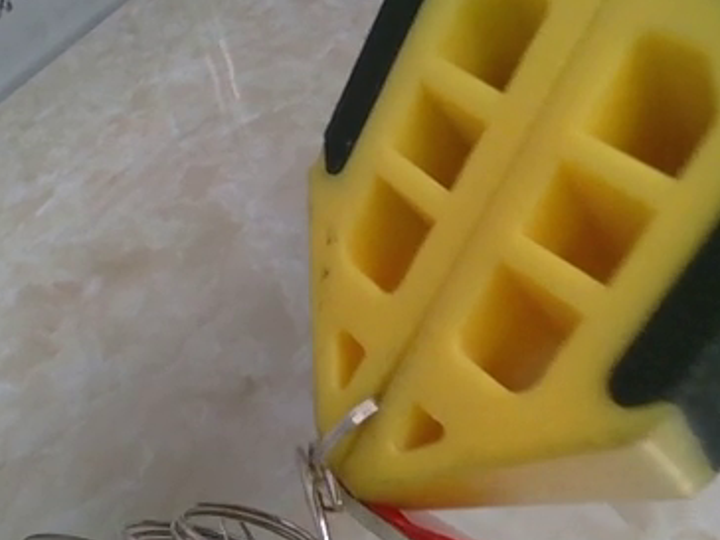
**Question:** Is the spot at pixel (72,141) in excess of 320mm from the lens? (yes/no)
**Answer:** yes

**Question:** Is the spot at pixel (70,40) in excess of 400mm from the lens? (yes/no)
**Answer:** yes

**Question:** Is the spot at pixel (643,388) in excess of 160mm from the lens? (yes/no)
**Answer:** no

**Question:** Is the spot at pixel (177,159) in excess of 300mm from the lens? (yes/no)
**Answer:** yes

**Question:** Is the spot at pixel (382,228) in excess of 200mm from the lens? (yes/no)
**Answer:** no

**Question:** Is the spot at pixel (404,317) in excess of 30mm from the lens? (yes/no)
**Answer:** yes

